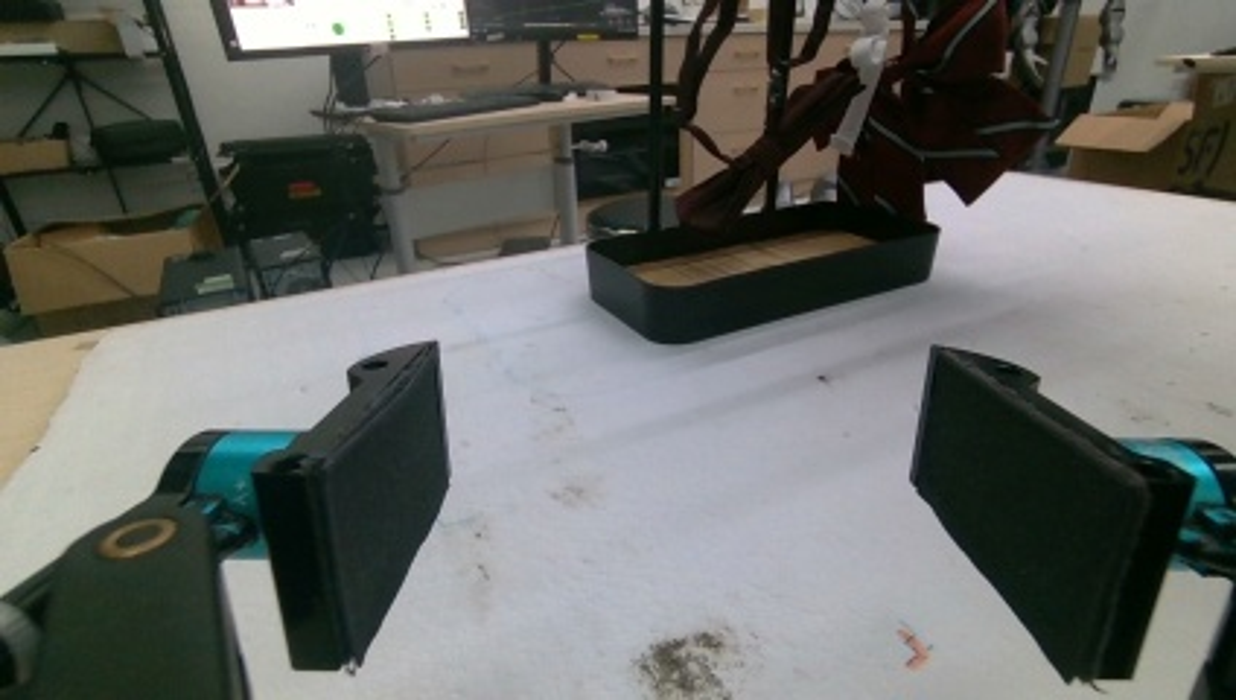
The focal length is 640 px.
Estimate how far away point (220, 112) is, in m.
2.546
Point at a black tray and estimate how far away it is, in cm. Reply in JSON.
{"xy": [674, 313], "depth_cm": 30.7}
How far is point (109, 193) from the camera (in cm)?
246.4
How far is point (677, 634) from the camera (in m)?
0.161
